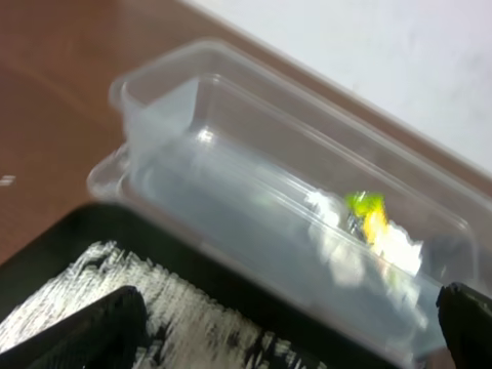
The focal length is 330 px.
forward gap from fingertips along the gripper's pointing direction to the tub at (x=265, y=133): 267 mm
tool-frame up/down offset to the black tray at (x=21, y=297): Down 79 mm
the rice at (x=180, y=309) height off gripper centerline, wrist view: Down 113 mm
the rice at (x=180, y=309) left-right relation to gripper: Left
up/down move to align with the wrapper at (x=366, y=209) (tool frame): Down 78 mm
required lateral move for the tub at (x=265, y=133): Left
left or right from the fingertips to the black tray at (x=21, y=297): Left
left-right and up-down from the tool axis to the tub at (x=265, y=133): Left 24 mm, down 33 mm
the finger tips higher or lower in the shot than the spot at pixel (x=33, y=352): Higher
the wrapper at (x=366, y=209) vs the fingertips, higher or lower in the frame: Higher
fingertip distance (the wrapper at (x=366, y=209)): 213 mm
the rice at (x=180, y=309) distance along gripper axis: 104 mm
